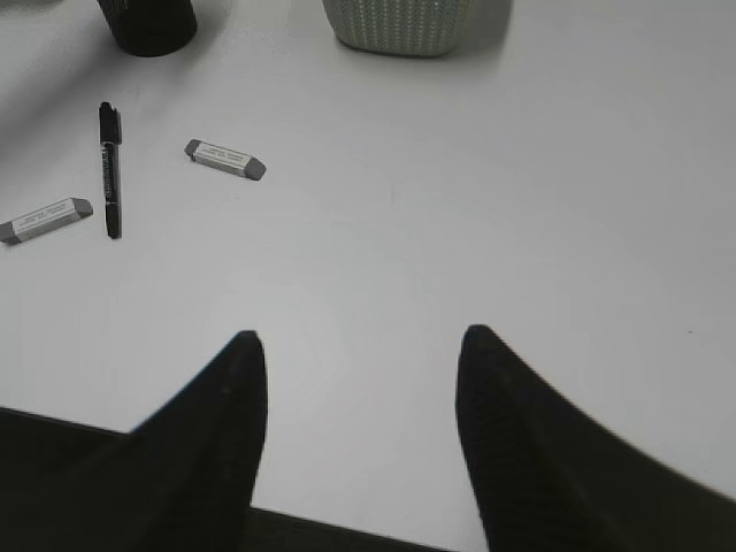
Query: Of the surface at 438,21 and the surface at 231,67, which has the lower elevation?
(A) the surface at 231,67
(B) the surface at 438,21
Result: (A) the surface at 231,67
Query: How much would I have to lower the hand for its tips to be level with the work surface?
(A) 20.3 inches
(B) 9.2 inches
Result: (B) 9.2 inches
